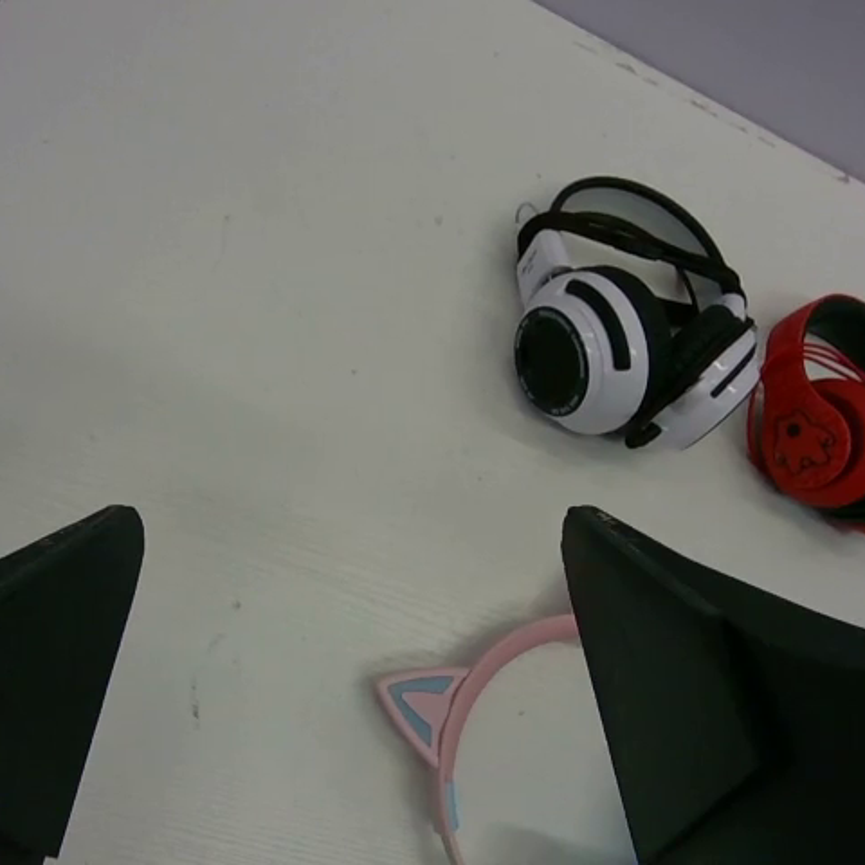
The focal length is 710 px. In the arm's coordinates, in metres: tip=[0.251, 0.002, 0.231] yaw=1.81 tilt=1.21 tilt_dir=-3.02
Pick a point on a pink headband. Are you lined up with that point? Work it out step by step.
Pink headband: pixel (427, 703)
Where the gripper would land if lowered vertically: (231, 607)
Offset right in the picture ≈ 0.104 m
Offset up in the picture ≈ -0.048 m
Picture right, in the arm's axes = (cos(yaw), sin(yaw)) = (cos(1.81), sin(1.81)) = (-0.237, 0.972)
Picture up, in the arm's axes = (-sin(yaw), cos(yaw)) = (-0.972, -0.237)
Move = offset right × picture right + offset up × picture up = 0.104 × (-0.237, 0.972) + (-0.048) × (-0.972, -0.237) = (0.022, 0.112) m
Target = tip + move = (0.251, 0.002) + (0.022, 0.112) = (0.273, 0.114) m
Distance to move = √(0.022² + 0.112²) = 0.114 m
Lined up (within 0.02 m)? 0.114 ≥ 0.02, so no
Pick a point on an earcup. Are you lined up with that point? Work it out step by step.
Earcup: pixel (651, 314)
Where the gripper would land if lowered vertically: (231, 607)
Offset right in the picture ≈ 0.206 m
Offset up in the picture ≈ 0.154 m
Picture right, in the arm's axes = (cos(yaw), sin(yaw)) = (cos(1.81), sin(1.81)) = (-0.237, 0.972)
Picture up, in the arm's axes = (-sin(yaw), cos(yaw)) = (-0.972, -0.237)
Move = offset right × picture right + offset up × picture up = 0.206 × (-0.237, 0.972) + 0.154 × (-0.972, -0.237) = (-0.199, 0.164) m
Target = tip + move = (0.251, 0.002) + (-0.199, 0.164) = (0.052, 0.166) m
Distance to move = √((-0.199)² + 0.164²) = 0.258 m
Lined up (within 0.02 m)? 0.258 ≥ 0.02, so no
